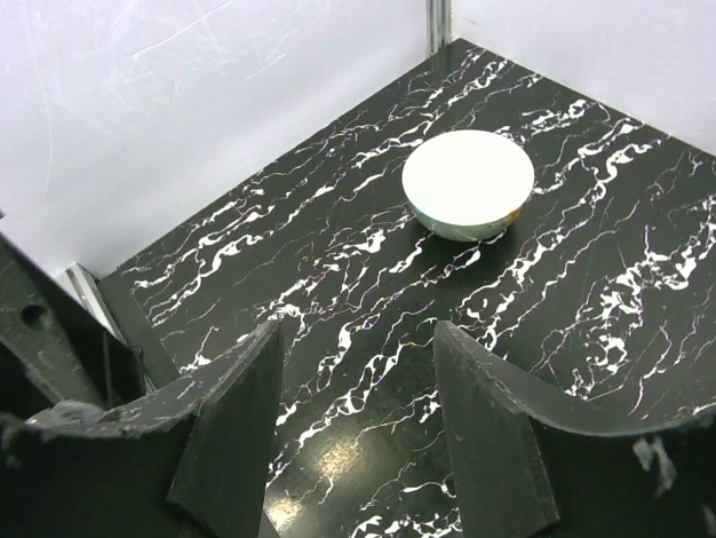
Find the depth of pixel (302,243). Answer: 61.4 centimeters
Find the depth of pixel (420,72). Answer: 77.8 centimeters
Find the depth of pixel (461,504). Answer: 11.0 centimeters
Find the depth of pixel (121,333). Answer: 58.8 centimeters
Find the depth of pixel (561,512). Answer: 6.0 centimeters
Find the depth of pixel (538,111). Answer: 68.2 centimeters
